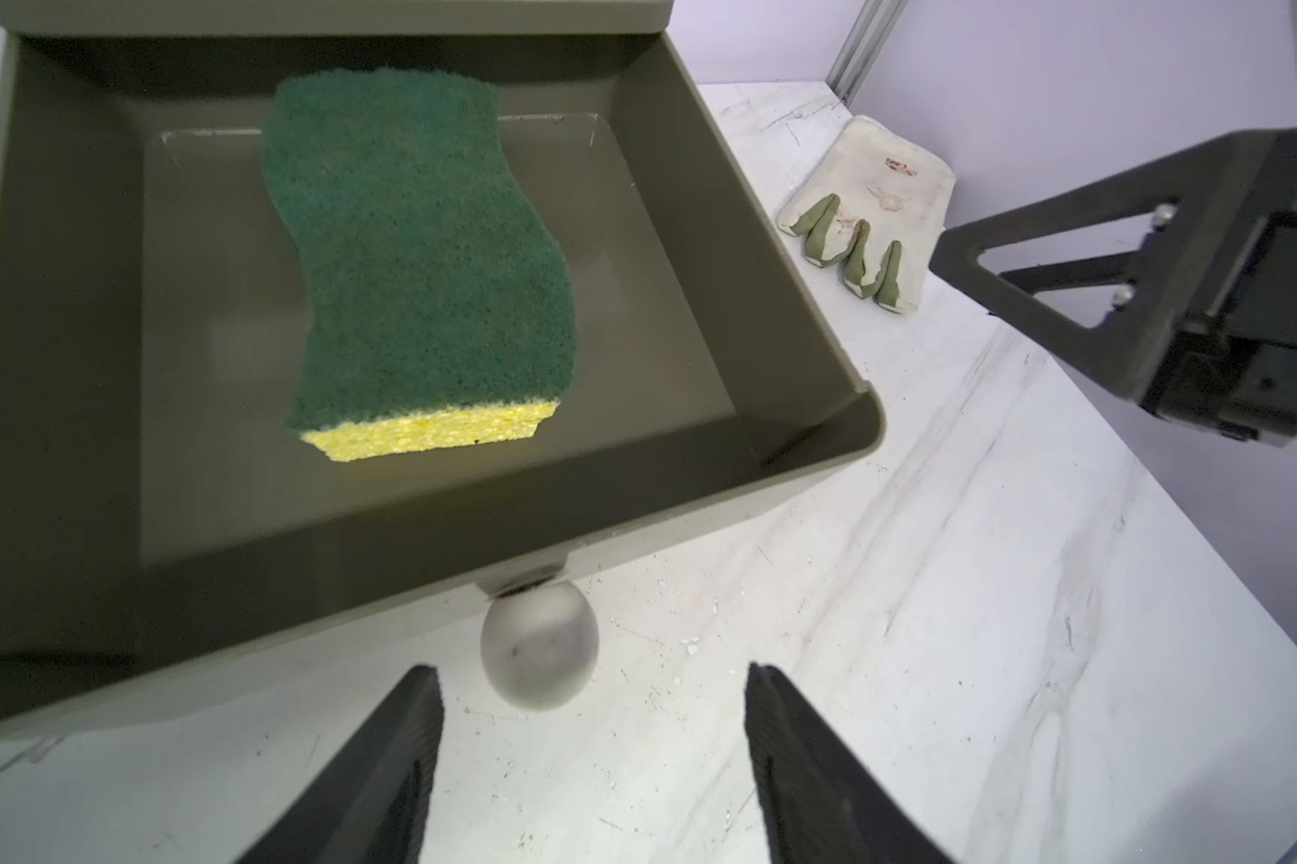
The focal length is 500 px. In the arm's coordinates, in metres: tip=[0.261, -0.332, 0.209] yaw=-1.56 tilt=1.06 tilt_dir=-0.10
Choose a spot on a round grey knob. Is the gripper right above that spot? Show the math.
Round grey knob: at (539, 628)
Spot straight below the gripper: (527, 736)
Gap right in the picture ≈ -0.010 m, after correcting for the viewing angle (in raw pixels, the point is right of the landing spot)
Gap up in the picture ≈ 0.013 m
Picture right, in the arm's axes = (cos(yaw), sin(yaw)) = (cos(-1.56), sin(-1.56)) = (0.011, -1.000)
Picture up, in the arm's axes = (-sin(yaw), cos(yaw)) = (1.000, 0.011)
Move = gap right · picture right + gap up · picture up = -0.010 · (0.011, -1.000) + 0.013 · (1.000, 0.011) = (0.013, 0.010) m
Target = tip + move = (0.261, -0.332) + (0.013, 0.010) = (0.274, -0.322) m
Distance to move = √(0.013² + 0.010²) = 0.016 m
Lined up (within 0.02 m)? 0.016 < 0.02, so yes
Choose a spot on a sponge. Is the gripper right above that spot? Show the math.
Sponge: at (439, 357)
Spot straight below the gripper: (527, 736)
Gap right in the picture ≈ -0.040 m
Gap up in the picture ≈ 0.068 m
Picture right, in the arm's axes = (cos(yaw), sin(yaw)) = (cos(-1.56), sin(-1.56)) = (0.011, -1.000)
Picture up, in the arm's axes = (-sin(yaw), cos(yaw)) = (1.000, 0.011)
Move = gap right · picture right + gap up · picture up = -0.040 · (0.011, -1.000) + 0.068 · (1.000, 0.011) = (0.068, 0.041) m
Target = tip + move = (0.261, -0.332) + (0.068, 0.041) = (0.329, -0.291) m
Distance to move = √(0.068² + 0.041²) = 0.079 m
Lined up (within 0.02 m)? 0.079 ≥ 0.02, so no
